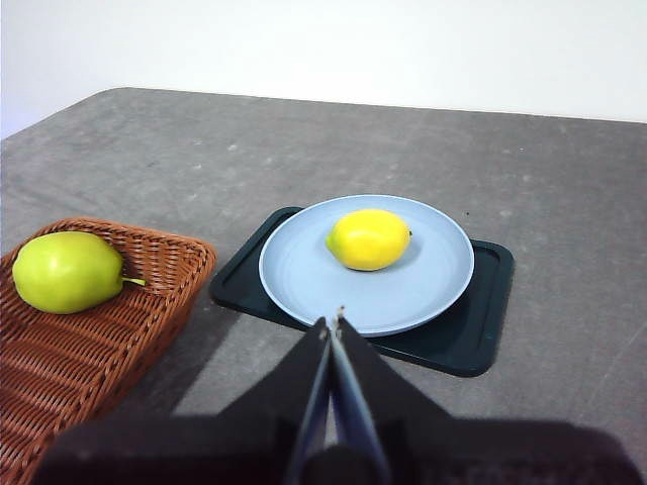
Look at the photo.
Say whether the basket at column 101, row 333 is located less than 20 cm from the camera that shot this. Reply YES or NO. NO.
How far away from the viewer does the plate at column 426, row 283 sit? ~41.6 cm.
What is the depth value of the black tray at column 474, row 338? ~36.7 cm.
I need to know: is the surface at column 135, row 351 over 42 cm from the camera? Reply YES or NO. NO.
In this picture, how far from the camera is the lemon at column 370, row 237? ~40.5 cm.
